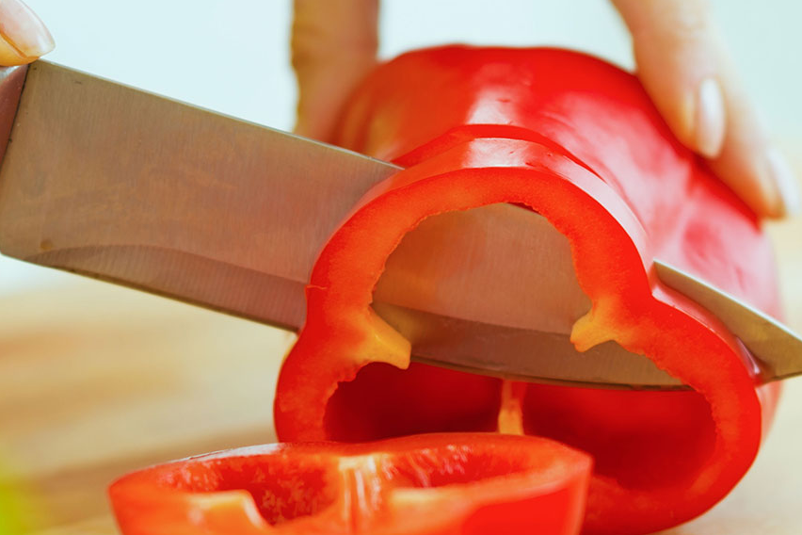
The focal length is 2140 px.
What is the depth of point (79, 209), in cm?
35.3
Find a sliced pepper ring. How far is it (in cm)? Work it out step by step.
Position in the image: (608, 319)
Edge pixels: (333, 239), (760, 410)
Size in the image = sqrt((760 - 333)^2 + (410 - 239)^2) = 460 px
True size ≈ 7.2 cm
Depth = focal length * true size / size in the image = 2140 * 7.2 / 460 = 33.5 cm
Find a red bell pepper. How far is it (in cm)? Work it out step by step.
Position in the image: (615, 246)
Edge pixels: (351, 101), (748, 462)
Size in the image = sqrt((748 - 351)^2 + (462 - 101)^2) = 537 px
True size ≈ 8.9 cm
Depth = focal length * true size / size in the image = 2140 * 8.9 / 537 = 35.5 cm
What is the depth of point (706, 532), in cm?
36.6
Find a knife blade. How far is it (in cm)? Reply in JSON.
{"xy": [281, 219], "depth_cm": 35.3}
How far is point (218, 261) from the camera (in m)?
0.359
